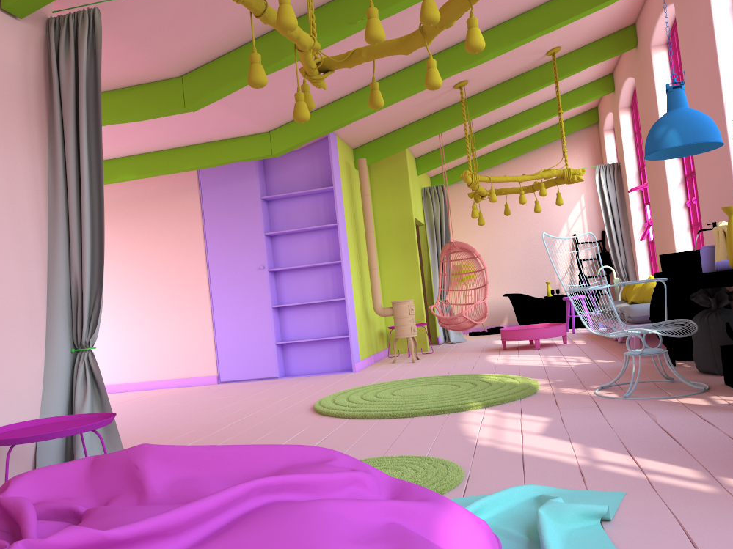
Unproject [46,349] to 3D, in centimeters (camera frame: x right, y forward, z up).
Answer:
(-178, 362, -42)

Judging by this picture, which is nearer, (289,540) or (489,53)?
(289,540)

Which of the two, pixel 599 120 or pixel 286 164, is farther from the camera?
pixel 599 120

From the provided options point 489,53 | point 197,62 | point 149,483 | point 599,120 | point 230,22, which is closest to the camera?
point 149,483

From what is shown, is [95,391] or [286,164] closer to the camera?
[95,391]

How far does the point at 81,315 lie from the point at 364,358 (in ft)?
17.1

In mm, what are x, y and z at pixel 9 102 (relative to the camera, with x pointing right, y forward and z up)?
(-1955, 3572, 943)

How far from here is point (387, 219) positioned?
1025cm

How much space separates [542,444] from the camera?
344cm

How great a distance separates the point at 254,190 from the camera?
330 inches

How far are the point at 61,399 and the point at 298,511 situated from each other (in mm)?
2624

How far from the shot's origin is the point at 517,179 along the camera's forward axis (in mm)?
8341

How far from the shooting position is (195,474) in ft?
6.07

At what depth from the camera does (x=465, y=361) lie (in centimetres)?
796

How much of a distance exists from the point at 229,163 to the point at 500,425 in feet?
16.3

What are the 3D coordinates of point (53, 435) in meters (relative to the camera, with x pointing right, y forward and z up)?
(-1.29, 2.68, -0.66)

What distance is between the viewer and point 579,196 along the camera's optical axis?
12728 mm

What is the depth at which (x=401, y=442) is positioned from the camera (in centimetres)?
385

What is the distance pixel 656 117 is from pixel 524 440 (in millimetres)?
5941

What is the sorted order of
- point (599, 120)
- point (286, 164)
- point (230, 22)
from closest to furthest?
point (230, 22) → point (286, 164) → point (599, 120)

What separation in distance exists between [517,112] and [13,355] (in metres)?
9.10

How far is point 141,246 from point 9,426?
19.5 feet

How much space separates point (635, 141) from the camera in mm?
10402
